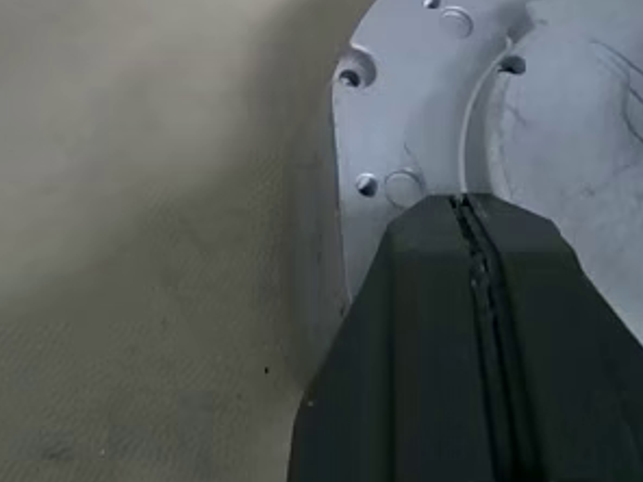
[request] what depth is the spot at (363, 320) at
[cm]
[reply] The spot at (363, 320) appears at a camera distance of 7 cm.
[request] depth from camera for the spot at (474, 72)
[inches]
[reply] The spot at (474, 72) appears at a camera distance of 5 in.
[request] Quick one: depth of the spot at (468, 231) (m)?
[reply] In this image, the depth of the spot at (468, 231) is roughly 0.09 m.
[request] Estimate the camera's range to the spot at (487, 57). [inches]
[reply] In camera coordinates, the spot at (487, 57) has a depth of 5 in.
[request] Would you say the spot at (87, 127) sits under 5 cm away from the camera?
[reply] no
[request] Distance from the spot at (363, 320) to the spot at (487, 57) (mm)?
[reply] The spot at (487, 57) and the spot at (363, 320) are 59 mm apart.
